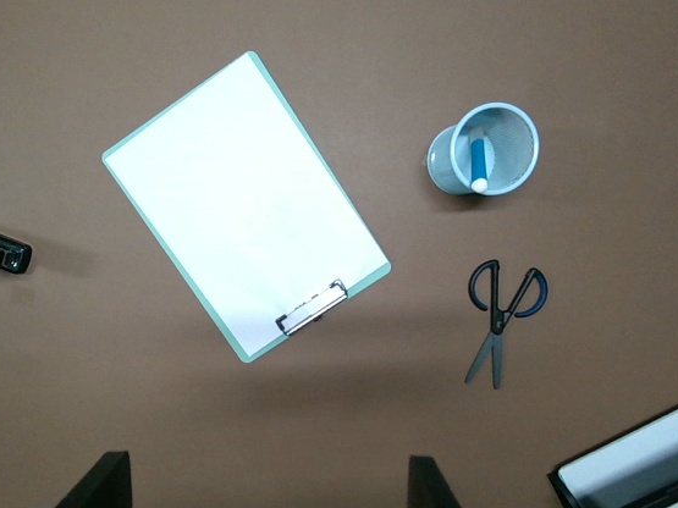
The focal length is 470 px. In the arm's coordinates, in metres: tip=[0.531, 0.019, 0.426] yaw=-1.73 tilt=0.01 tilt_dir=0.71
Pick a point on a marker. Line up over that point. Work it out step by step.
Marker: at (479, 183)
Spot straight below the gripper: (295, 306)
Gap right in the image ≈ 0.182 m
Gap up in the image ≈ 0.133 m
Image right, in the arm's axes = (cos(yaw), sin(yaw)) = (cos(-1.73), sin(-1.73)) = (-0.159, -0.987)
Image up, in the arm's axes = (-sin(yaw), cos(yaw)) = (0.987, -0.159)
Move = gap right × image right + gap up × image up = 0.182 × (-0.159, -0.987) + 0.133 × (0.987, -0.159) = (0.102, -0.201) m
New position = tip + move = (0.531, 0.019) + (0.102, -0.201) = (0.633, -0.182) m
Distance to move = √(0.102² + (-0.201)²) = 0.225 m
Already lined up (within 0.02 m)? 0.225 ≥ 0.02, so no
